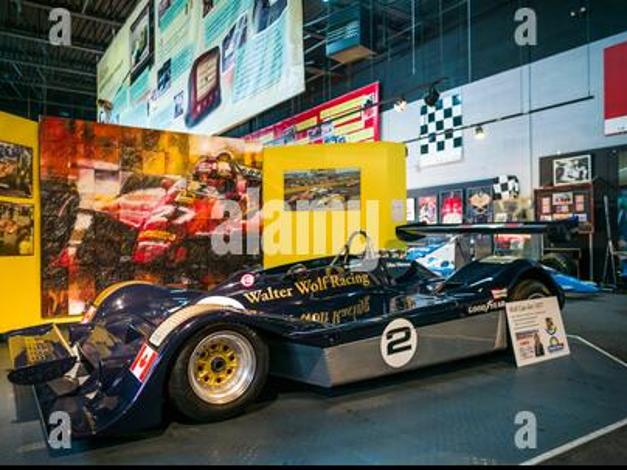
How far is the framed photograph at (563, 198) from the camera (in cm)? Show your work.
Opposite edges: (552, 199), (572, 198)
Real size ~ 35.0 cm
Size in pixels = sqrt((572 - 552)**2 + (199 - 198)**2) = 20 px
Focal length ~ 480 px
Distance = focal length * real size / size in pixels = 480 * 35.0 / 20 = 840.0 cm
